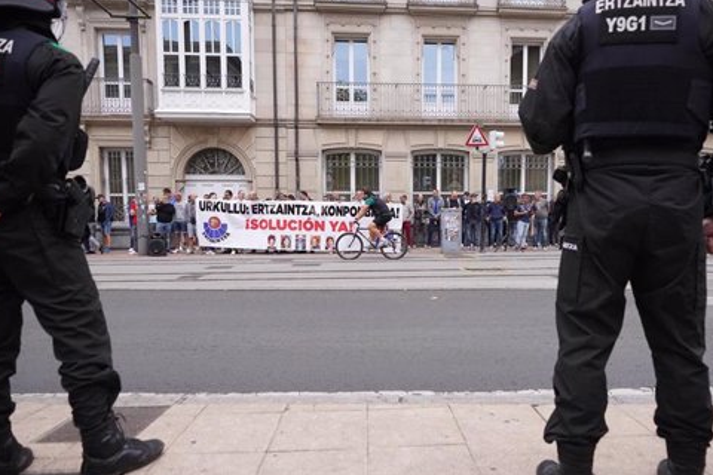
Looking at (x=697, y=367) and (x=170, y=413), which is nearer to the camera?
(x=697, y=367)

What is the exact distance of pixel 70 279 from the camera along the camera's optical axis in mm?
2507

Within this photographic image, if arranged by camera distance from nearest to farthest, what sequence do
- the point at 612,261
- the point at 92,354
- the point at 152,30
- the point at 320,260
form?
the point at 612,261
the point at 92,354
the point at 320,260
the point at 152,30

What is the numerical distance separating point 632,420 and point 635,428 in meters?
0.13

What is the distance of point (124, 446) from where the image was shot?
2730 mm

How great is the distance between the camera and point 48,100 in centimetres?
238

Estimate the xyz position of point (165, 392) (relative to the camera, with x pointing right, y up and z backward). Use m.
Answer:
(-1.39, -1.14, -4.19)

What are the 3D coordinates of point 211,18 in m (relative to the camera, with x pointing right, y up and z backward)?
(-4.78, 7.29, -19.54)

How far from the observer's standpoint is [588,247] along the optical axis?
2131 millimetres

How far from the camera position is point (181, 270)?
11697 millimetres

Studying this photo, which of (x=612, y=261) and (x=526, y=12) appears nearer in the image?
(x=612, y=261)

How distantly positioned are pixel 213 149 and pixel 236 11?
4692 millimetres

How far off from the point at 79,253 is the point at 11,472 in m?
1.08

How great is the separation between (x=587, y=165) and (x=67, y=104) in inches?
83.7

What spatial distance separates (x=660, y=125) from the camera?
6.61 feet

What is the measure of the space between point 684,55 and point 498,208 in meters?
15.4

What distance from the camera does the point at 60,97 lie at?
2.41m

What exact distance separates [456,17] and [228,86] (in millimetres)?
8516

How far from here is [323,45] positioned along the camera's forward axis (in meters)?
20.5

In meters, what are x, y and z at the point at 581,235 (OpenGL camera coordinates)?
(0.89, 0.01, -2.17)

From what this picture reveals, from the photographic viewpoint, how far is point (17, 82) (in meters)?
2.44

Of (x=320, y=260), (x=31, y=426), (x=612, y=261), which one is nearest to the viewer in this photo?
(x=612, y=261)

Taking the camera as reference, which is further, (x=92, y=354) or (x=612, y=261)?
(x=92, y=354)
